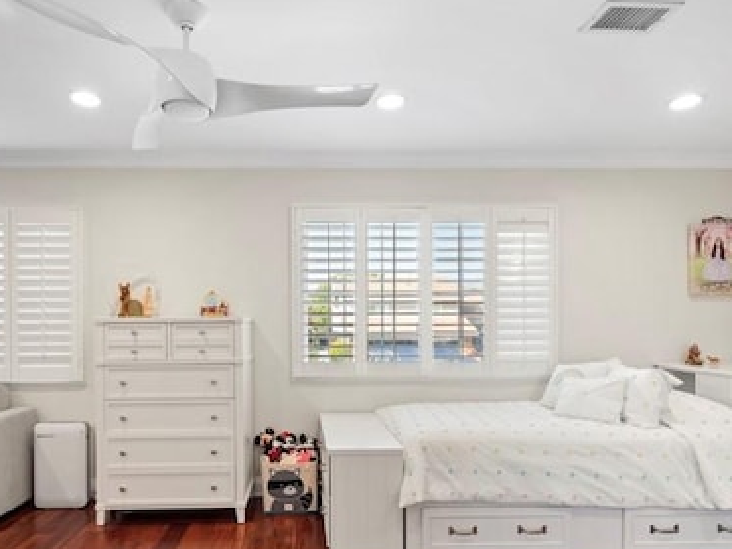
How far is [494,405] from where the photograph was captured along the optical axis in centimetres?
376

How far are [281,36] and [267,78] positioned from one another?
39 cm

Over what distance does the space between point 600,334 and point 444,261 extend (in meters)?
1.32

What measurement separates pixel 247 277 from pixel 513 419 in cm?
213

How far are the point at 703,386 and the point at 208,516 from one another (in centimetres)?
345

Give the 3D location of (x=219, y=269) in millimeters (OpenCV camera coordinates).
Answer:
(-1123, -28, 3965)

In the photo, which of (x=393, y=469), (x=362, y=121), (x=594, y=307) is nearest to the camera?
(x=393, y=469)

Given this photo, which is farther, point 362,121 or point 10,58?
point 362,121

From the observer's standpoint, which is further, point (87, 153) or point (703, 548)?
point (87, 153)

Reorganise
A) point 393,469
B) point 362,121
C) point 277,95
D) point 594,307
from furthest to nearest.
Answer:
point 594,307 > point 362,121 > point 393,469 > point 277,95

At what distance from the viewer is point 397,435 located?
10.1 ft

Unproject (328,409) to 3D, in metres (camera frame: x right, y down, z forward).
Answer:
(-0.30, 1.03, 3.93)

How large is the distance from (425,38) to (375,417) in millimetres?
2396

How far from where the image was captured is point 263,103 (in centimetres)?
230

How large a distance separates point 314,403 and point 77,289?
198cm

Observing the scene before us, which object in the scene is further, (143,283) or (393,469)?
(143,283)

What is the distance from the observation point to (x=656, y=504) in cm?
287

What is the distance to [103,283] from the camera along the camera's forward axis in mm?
3865

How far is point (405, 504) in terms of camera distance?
8.92ft

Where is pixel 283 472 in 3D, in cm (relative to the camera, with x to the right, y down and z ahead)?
(-58, 136, 347)

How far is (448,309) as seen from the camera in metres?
4.06

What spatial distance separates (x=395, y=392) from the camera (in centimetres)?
399

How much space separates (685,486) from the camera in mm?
2889
